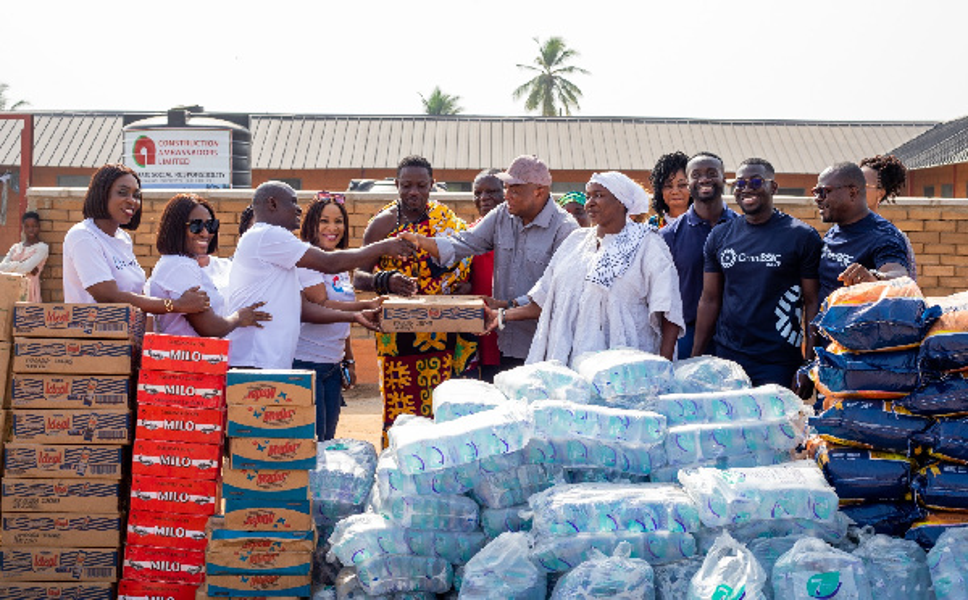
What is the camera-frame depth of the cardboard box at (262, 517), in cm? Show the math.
Edges: (223, 515), (312, 516)
Physical size across the line of sight: about 37.8 cm
Size in pixels = sqrt((312 - 223)^2 + (516 - 515)^2) = 89 px
Focal length: about 990 px
Distance from the camera = focal length * physical size / size in pixels = 990 * 37.8 / 89 = 420.5 cm
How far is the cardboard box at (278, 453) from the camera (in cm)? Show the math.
Edges: (228, 451), (317, 453)
Physical size across the line of sight: about 37.4 cm
Size in pixels = sqrt((317 - 228)^2 + (453 - 451)^2) = 89 px
Distance from the camera = focal length * physical size / size in pixels = 990 * 37.4 / 89 = 416.0 cm
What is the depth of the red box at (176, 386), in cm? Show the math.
Edges: (136, 386), (225, 392)
Physical size across the line of sight: about 38.2 cm
Size in pixels = sqrt((225 - 136)^2 + (392 - 386)^2) = 89 px
Distance from the camera = focal length * physical size / size in pixels = 990 * 38.2 / 89 = 424.9 cm
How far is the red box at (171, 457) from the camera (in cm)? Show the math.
Edges: (132, 457), (221, 463)
Physical size across the line of sight: about 38.6 cm
Size in pixels = sqrt((221 - 132)^2 + (463 - 457)^2) = 89 px
Distance from the camera = focal length * physical size / size in pixels = 990 * 38.6 / 89 = 429.4 cm
